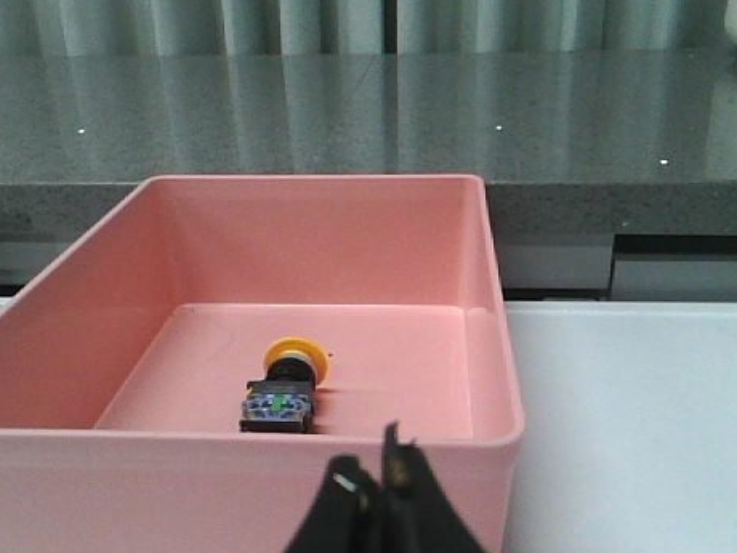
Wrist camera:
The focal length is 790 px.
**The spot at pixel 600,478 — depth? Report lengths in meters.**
0.410m

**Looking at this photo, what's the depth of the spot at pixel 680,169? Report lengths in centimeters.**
59.0cm

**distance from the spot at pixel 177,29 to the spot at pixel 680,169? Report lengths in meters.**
0.839m

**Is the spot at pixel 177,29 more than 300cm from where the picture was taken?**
no

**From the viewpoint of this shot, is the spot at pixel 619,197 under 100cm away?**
yes

